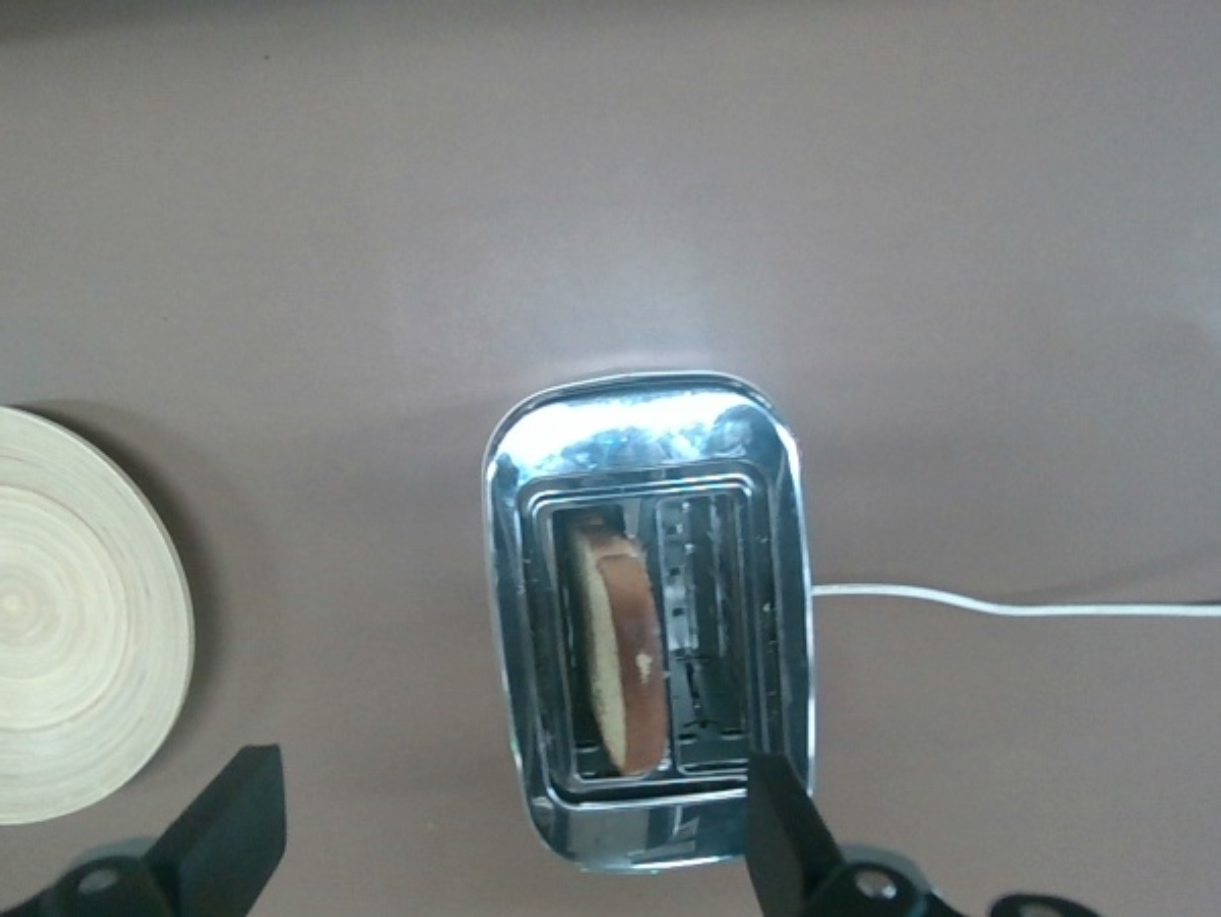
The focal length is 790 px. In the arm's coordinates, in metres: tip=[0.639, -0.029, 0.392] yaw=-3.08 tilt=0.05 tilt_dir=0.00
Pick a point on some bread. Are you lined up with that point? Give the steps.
Bread: pixel (622, 627)
Going straight down, the gripper lands at: (571, 554)
Error right in the picture ~ 0.024 m
Error up in the picture ~ -0.020 m
Picture right, in the arm's axes = (cos(yaw), sin(yaw)) = (cos(-3.08), sin(-3.08)) = (-0.998, -0.062)
Picture up, in the arm's axes = (-sin(yaw), cos(yaw)) = (0.062, -0.998)
Move = error right * picture right + error up * picture up = 0.024 * (-0.998, -0.062) + (-0.020) * (0.062, -0.998) = (-0.025, 0.018) m
Target = tip + move = (0.639, -0.029) + (-0.025, 0.018) = (0.614, -0.011) m
Length of the move = sqrt((-0.025)**2 + 0.018**2) = 0.031 m
Lined up (within 0.02 m)? 0.031 >= 0.02, so no
